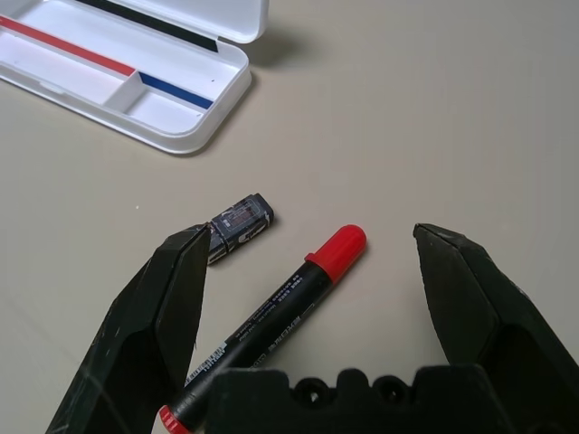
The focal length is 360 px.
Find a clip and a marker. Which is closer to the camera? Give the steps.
Clip: pixel (240, 221), depth ~ 18.5 cm
Marker: pixel (281, 308), depth ~ 16.4 cm
Depths: 16.4 < 18.5
Closer to the camera: marker
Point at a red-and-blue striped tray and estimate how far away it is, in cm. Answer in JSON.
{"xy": [173, 112], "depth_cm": 22.9}
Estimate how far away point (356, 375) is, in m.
0.060
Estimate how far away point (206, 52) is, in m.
0.249
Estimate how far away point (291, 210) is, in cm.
19.9
